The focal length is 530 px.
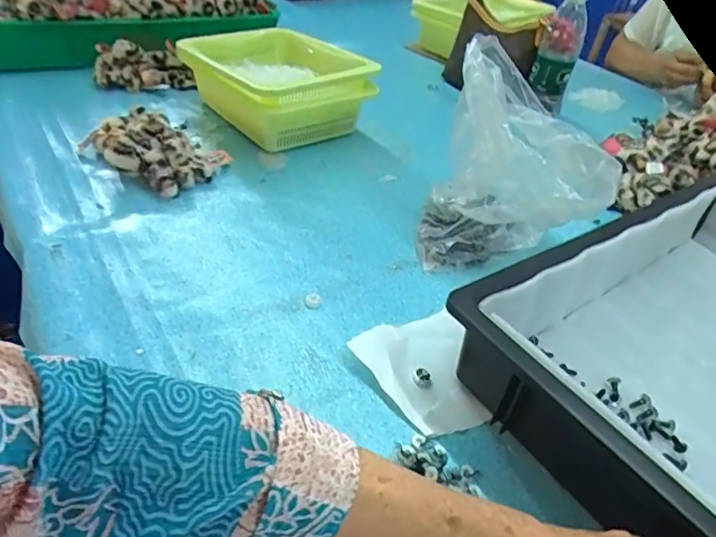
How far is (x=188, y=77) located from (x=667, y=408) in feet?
2.582

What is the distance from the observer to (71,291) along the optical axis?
1.587ft

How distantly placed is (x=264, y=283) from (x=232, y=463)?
1.088ft

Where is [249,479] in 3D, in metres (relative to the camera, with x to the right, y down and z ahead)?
(-0.043, 0.083, 0.207)

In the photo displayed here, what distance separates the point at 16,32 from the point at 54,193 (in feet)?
0.652

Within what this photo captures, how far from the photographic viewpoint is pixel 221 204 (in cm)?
62.7

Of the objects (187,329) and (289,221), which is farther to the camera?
(289,221)

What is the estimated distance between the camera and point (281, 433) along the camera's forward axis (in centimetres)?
21.7

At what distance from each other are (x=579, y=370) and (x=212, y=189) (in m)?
0.455

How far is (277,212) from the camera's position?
62.8 centimetres

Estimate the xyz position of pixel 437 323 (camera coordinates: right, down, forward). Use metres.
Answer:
(0.077, 0.053, 0.507)

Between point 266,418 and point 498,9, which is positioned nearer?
point 266,418

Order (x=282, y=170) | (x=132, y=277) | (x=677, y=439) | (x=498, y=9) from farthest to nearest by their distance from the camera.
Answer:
(x=498, y=9)
(x=282, y=170)
(x=132, y=277)
(x=677, y=439)

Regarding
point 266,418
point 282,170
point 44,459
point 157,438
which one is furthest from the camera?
point 282,170

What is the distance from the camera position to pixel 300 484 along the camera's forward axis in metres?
0.212

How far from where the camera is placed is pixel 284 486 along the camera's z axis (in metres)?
0.210

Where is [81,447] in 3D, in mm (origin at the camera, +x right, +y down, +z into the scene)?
(-101, 65, 192)

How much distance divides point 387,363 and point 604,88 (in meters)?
0.816

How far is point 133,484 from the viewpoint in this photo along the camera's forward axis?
0.198 meters

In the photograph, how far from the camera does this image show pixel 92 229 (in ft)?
1.778

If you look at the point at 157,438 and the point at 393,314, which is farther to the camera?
the point at 393,314

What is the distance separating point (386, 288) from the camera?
21.85 inches

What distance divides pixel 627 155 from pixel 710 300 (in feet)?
0.828
